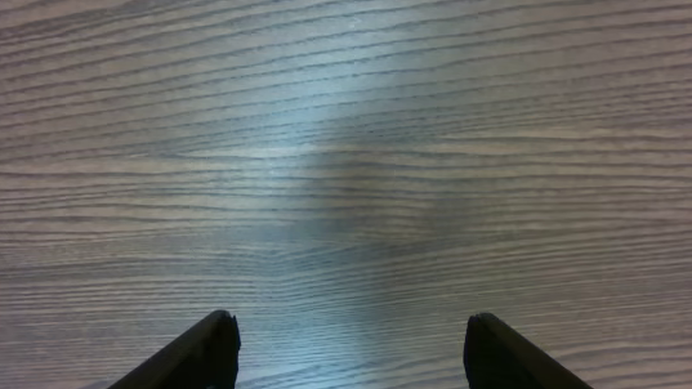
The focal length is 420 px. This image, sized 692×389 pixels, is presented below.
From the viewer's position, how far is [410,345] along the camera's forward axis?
0.31m

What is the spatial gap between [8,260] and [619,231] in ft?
1.43

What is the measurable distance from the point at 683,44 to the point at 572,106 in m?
0.09

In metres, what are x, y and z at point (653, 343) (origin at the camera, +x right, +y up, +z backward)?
(0.235, -0.113, -0.317)

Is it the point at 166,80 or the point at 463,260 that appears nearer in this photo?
the point at 166,80

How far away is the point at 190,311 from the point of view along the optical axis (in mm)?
304

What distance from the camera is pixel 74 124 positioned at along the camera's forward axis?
280 millimetres

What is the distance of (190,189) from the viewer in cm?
28.9

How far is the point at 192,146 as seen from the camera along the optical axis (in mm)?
284

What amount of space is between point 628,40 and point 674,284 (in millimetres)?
183

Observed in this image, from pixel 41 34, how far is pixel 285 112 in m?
0.17

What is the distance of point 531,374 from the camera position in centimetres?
6.4

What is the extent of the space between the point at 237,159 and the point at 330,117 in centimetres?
6.9

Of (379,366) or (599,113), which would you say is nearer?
(599,113)

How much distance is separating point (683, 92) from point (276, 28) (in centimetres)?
28.4

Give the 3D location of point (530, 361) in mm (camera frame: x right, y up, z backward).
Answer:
(30, -27, -68)

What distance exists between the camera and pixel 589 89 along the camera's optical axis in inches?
11.13

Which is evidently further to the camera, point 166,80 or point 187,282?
point 187,282

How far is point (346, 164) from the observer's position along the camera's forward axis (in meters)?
0.29

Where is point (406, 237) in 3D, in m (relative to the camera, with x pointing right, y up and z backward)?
(0.043, -0.030, -0.298)

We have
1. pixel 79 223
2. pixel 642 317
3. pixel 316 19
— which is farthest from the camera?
pixel 642 317

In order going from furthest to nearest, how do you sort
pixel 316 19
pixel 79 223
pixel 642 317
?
pixel 642 317, pixel 79 223, pixel 316 19

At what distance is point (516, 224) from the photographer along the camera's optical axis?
0.30 m
